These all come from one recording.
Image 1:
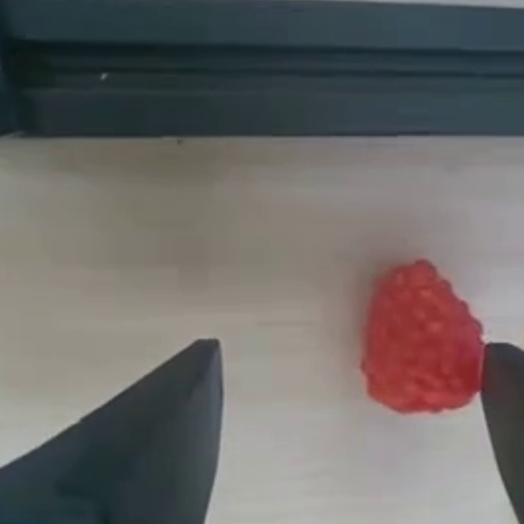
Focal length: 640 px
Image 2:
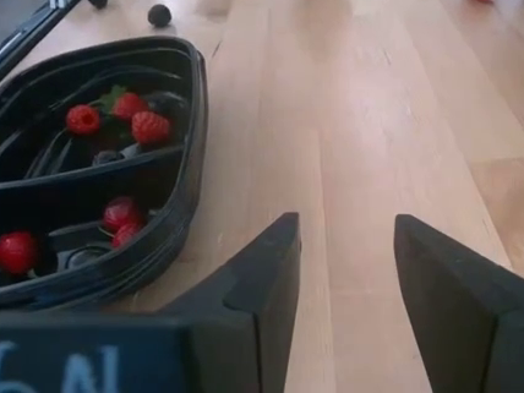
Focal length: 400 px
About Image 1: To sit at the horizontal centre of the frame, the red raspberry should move left.
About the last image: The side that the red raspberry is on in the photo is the left.
